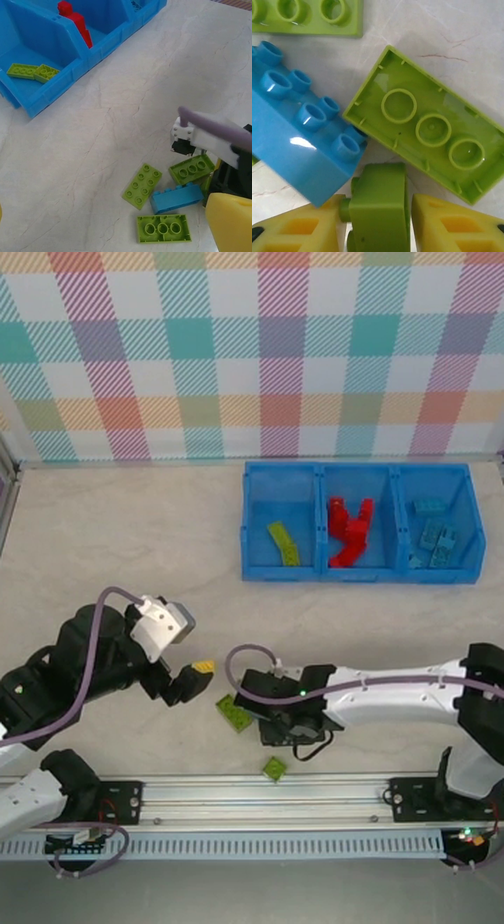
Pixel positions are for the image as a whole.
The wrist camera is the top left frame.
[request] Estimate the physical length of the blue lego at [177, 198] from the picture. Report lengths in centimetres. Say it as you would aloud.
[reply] seven centimetres
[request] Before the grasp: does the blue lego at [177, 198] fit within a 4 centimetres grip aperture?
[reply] yes
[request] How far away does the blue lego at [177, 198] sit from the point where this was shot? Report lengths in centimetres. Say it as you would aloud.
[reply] twenty-seven centimetres
